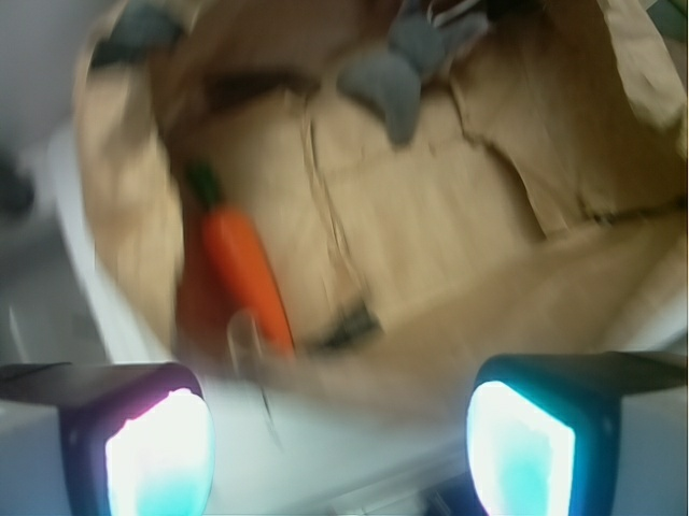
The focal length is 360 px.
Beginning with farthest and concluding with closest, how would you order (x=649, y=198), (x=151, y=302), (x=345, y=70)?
1. (x=345, y=70)
2. (x=649, y=198)
3. (x=151, y=302)

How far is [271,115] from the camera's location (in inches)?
8.75

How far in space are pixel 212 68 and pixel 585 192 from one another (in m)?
0.244

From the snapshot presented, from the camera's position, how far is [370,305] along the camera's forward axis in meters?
0.226

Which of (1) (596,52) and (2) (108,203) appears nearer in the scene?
(2) (108,203)

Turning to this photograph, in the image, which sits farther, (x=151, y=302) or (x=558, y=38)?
(x=558, y=38)

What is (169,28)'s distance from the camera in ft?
0.452

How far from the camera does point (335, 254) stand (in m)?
0.224

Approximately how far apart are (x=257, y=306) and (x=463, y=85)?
19.3cm

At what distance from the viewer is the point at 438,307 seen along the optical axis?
222mm

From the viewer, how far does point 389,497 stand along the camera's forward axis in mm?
223

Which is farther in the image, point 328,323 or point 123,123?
point 328,323

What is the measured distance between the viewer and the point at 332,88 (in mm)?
230

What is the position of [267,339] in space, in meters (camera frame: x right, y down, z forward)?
(-0.035, 0.044, 0.207)

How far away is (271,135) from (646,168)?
0.697 ft

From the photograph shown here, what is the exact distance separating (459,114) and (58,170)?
0.898 feet

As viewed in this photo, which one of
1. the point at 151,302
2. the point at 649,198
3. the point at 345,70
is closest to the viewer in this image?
the point at 151,302

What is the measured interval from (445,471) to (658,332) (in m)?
0.174

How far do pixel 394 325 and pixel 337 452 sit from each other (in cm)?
8.9

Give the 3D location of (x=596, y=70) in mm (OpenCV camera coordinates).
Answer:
(160, -114, 192)

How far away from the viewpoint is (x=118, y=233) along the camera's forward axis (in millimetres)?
126

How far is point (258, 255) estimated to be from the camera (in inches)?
8.21

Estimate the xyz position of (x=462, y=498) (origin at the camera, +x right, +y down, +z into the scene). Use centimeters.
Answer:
(8.8, 15.3, 22.0)
